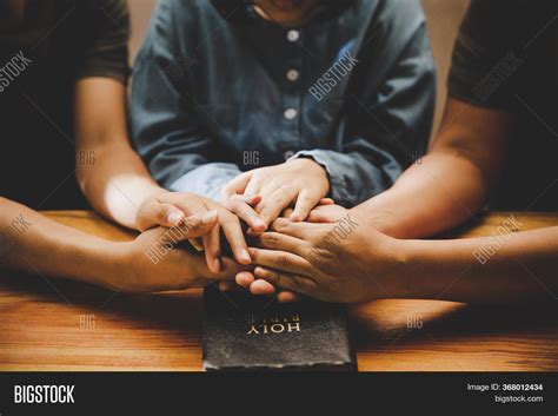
Operator: Range to the bible cover at (273, 334)? A rough figure will do. Answer in a sentence.
Robot: Seen from the camera, the bible cover at (273, 334) lies at a depth of 905 mm.
